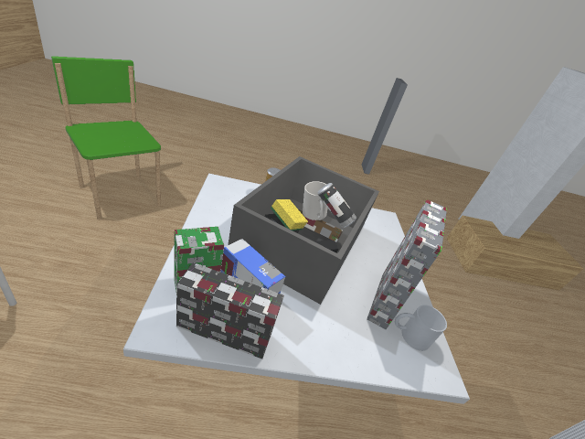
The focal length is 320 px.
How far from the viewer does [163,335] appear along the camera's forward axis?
674 millimetres

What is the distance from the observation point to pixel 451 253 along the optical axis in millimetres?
2632

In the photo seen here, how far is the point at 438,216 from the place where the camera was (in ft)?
2.49

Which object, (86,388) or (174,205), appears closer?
(86,388)

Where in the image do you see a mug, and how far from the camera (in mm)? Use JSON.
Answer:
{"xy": [419, 331], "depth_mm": 765}

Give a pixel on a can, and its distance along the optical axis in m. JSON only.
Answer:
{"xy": [336, 205], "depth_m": 0.925}

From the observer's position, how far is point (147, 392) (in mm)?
1323

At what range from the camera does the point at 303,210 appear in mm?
1034

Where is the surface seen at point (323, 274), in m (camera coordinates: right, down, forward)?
(0.075, 0.136, 0.782)

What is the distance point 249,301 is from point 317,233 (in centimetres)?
49.3

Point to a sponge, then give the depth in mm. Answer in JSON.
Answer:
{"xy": [289, 214], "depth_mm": 850}

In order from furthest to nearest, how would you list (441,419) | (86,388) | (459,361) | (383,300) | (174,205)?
1. (174,205)
2. (459,361)
3. (441,419)
4. (86,388)
5. (383,300)

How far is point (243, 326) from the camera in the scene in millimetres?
634

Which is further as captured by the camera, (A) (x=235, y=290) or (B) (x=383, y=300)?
(B) (x=383, y=300)

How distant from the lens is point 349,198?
1.09 meters

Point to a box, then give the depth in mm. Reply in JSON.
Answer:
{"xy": [409, 263], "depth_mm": 697}

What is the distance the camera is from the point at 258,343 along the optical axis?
0.65 metres

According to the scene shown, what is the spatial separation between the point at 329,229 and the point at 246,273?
1.220 ft

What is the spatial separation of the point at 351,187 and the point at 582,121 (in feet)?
6.68

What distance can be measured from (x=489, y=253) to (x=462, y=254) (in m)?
0.22

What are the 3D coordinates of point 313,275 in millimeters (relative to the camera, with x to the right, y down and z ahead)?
(54, 141, 797)
